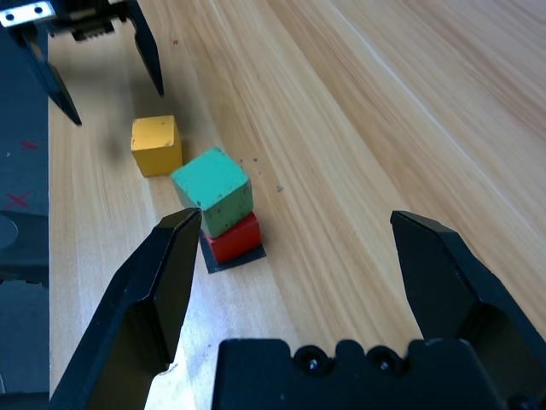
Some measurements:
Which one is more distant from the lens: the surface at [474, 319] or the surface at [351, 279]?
My answer is the surface at [351, 279].
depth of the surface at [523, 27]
The surface at [523, 27] sits about 44.2 centimetres away.
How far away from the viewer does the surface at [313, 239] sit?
28.7 centimetres from the camera.
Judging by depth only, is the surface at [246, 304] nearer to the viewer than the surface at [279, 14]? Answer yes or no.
yes
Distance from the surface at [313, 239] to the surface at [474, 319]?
Just about 20.7 centimetres.
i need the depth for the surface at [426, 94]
38.0 centimetres.
